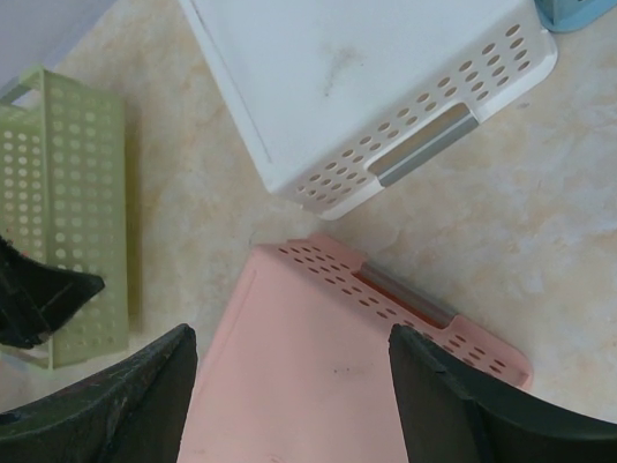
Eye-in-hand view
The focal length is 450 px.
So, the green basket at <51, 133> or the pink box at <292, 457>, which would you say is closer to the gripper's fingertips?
The pink box.
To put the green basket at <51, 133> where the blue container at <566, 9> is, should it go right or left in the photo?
Right.
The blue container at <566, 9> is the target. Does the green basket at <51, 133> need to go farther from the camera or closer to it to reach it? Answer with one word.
Closer.
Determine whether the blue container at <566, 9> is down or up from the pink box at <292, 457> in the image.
Up.
